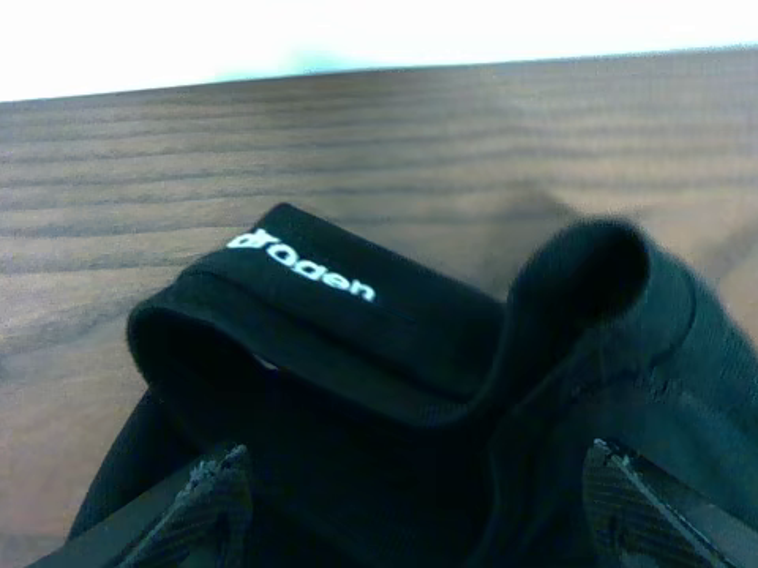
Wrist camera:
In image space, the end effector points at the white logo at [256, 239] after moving up.
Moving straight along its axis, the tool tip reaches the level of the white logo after 4.4 cm.
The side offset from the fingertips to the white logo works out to 3.8 cm left.
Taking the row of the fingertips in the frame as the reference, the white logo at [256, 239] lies above it.
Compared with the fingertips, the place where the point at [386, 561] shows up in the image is lower.
